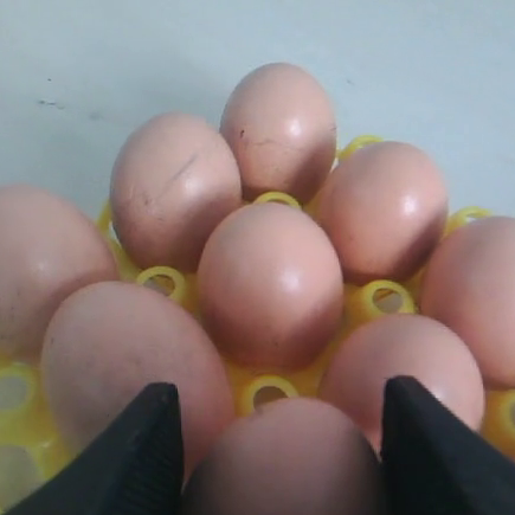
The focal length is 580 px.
The width across the orange-brown egg seen at [270, 287] works out to 4 cm.
From the look of it, the orange-brown egg seen at [270, 287] is 15 cm from the camera.
